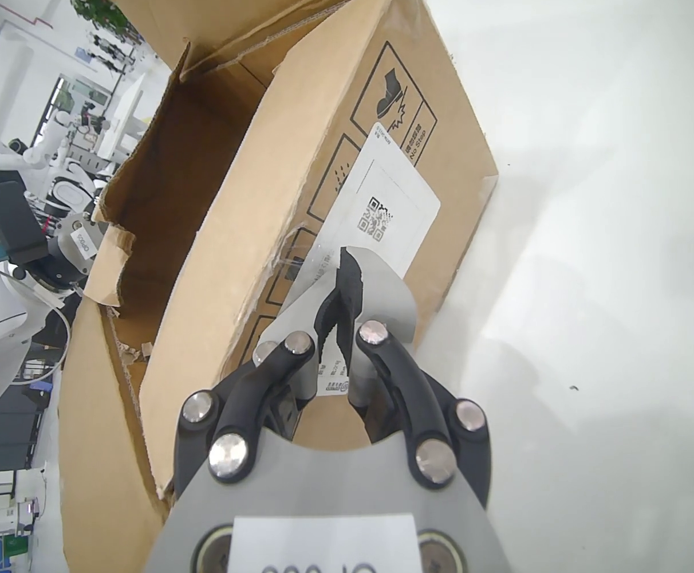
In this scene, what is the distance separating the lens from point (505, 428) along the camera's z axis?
0.176 meters

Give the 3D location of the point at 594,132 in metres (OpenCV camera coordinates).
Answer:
(0.166, -0.103, 0.171)

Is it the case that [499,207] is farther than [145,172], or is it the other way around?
[145,172]

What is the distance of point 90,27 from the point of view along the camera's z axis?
163.40 inches

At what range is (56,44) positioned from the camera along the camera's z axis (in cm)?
403.4

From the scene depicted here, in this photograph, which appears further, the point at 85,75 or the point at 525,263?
the point at 85,75

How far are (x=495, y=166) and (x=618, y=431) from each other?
0.585ft

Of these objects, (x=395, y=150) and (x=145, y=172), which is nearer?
(x=395, y=150)

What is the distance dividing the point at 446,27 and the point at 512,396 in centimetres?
34.5

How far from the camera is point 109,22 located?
392.1cm

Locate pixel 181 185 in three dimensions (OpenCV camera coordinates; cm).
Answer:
(-19.2, -11.5, 30.2)

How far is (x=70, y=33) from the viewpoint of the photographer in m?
4.060

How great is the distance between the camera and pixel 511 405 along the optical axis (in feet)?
0.579

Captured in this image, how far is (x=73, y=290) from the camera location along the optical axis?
0.321 meters

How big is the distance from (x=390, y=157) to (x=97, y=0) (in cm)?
704.7

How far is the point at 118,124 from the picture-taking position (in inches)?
63.46

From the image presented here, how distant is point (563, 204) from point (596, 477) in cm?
16.2
